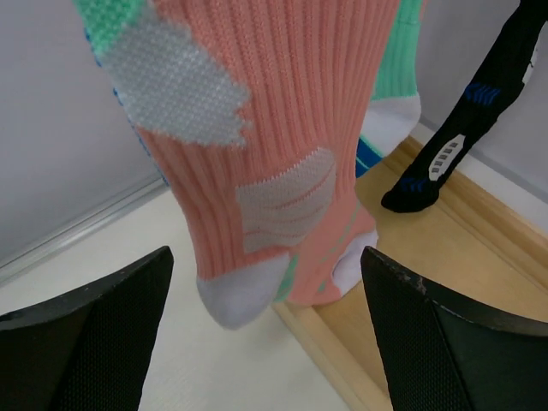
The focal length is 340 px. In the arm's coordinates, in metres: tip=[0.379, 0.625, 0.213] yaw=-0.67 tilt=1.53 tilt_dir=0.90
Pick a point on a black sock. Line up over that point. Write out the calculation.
Black sock: pixel (499, 80)
Going straight down, the gripper lands at: (265, 253)
Error right in the image: about 0.185 m
Error up in the image: about 0.168 m
Image right, in the arm's axes = (cos(yaw), sin(yaw)) = (cos(-0.67), sin(-0.67)) = (0.784, -0.621)
Image up, in the arm's axes = (-sin(yaw), cos(yaw)) = (0.621, 0.784)
Move = error right * image right + error up * image up = 0.185 * (0.784, -0.621) + 0.168 * (0.621, 0.784) = (0.249, 0.017) m
Target = tip + move = (0.379, 0.625) + (0.249, 0.017) = (0.628, 0.642) m
Distance to move = sqrt(0.249^2 + 0.017^2) = 0.250 m
Lined up to begin with (within 0.02 m)? 0.250 >= 0.02, so no
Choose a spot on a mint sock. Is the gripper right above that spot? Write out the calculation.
Mint sock: pixel (392, 115)
Going straight down, the gripper lands at: (265, 253)
Error right in the image: about 0.082 m
Error up in the image: about 0.108 m
Image right, in the arm's axes = (cos(yaw), sin(yaw)) = (cos(-0.67), sin(-0.67)) = (0.784, -0.621)
Image up, in the arm's axes = (-sin(yaw), cos(yaw)) = (0.621, 0.784)
Move = error right * image right + error up * image up = 0.082 * (0.784, -0.621) + 0.108 * (0.621, 0.784) = (0.131, 0.034) m
Target = tip + move = (0.379, 0.625) + (0.131, 0.034) = (0.510, 0.659) m
Distance to move = sqrt(0.131^2 + 0.034^2) = 0.135 m
Lined up (within 0.02 m)? 0.135 >= 0.02, so no
